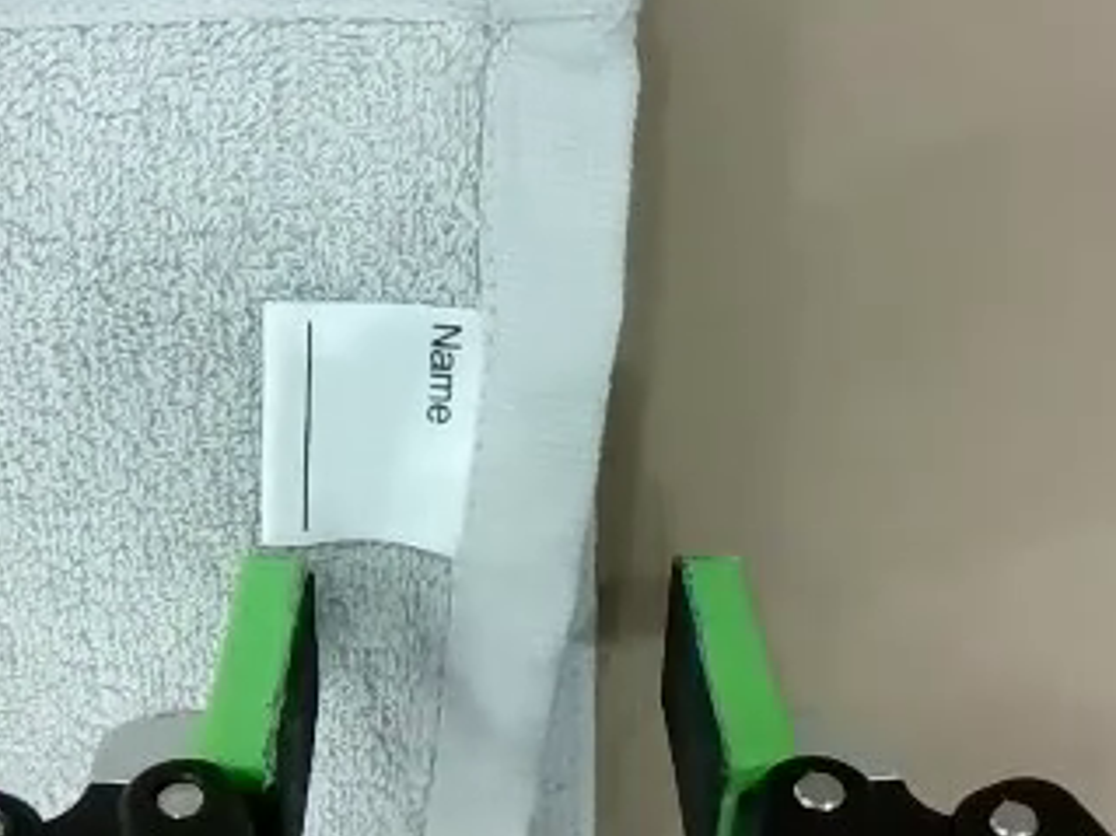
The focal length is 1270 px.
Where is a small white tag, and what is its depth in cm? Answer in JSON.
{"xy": [369, 386], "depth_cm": 15.5}
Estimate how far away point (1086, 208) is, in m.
0.15
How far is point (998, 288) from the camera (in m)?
0.15
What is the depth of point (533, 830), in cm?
16.0
